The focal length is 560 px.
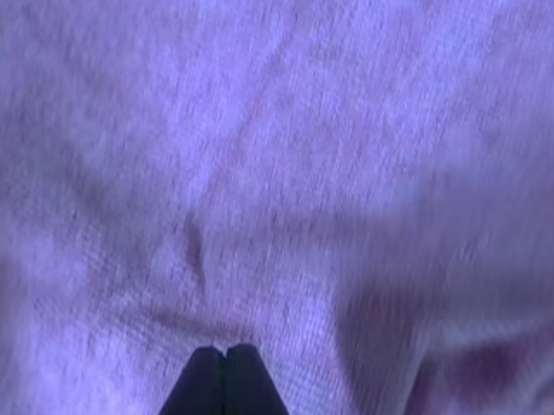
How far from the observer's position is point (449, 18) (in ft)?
0.54

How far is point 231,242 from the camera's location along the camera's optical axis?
17.3cm

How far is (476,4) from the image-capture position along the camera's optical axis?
16.3cm

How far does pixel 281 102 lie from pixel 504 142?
0.06 meters

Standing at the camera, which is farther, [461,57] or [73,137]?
[73,137]

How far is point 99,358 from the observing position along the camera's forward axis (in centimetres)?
16.8

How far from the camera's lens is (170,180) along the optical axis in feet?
0.59

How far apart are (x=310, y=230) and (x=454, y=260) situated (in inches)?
1.59

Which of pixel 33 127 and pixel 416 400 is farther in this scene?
pixel 33 127

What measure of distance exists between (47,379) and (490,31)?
0.17 metres

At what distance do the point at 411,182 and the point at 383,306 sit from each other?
0.04 meters

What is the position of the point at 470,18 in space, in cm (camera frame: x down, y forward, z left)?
(-5.4, 16.3, -5.4)

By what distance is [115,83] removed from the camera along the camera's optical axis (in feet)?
0.63

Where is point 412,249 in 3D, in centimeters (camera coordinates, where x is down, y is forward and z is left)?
(1.2, 16.2, -3.7)

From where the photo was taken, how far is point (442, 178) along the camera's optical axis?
0.16 metres

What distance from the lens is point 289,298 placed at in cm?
16.6

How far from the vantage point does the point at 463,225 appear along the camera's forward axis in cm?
16.2

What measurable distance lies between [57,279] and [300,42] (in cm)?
10.8

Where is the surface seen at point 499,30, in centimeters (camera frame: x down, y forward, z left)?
(-5.0, 16.1, -6.2)

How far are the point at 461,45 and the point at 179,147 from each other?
0.295 ft
